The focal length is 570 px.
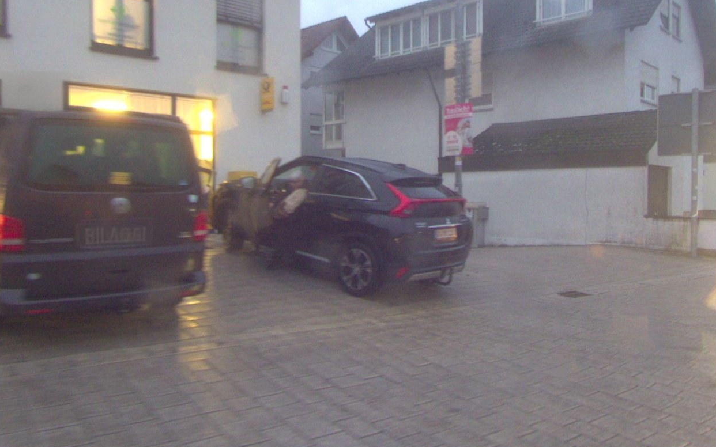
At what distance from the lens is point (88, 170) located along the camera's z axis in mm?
4615

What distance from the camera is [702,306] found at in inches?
311

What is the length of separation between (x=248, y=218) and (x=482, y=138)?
13080 millimetres

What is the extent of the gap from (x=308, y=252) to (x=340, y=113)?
2179 cm

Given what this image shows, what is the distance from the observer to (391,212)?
704 centimetres

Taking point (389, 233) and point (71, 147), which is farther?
point (389, 233)

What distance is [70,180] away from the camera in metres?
4.59

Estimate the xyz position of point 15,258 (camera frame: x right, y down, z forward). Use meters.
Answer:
(-2.64, 0.26, 4.39)

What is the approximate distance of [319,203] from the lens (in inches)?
304

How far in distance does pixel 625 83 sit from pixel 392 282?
14.5 meters

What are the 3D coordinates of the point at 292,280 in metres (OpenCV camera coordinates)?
(-0.86, 0.73, 7.56)

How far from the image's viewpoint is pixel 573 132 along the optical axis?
17540 millimetres

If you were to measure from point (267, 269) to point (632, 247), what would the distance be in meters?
10.6

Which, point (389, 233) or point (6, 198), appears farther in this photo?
point (389, 233)

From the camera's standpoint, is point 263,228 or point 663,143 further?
point 663,143

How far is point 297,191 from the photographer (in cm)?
789

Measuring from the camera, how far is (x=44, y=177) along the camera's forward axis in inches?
174

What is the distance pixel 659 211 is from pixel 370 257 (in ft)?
40.8

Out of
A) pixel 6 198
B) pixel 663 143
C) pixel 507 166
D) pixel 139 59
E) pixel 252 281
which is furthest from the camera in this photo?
pixel 507 166

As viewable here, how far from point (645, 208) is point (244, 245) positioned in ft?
37.0

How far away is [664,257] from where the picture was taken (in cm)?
1300

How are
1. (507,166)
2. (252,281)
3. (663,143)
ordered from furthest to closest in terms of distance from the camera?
(507,166) → (663,143) → (252,281)

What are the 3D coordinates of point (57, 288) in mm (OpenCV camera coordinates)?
(-2373, 493, 4522)
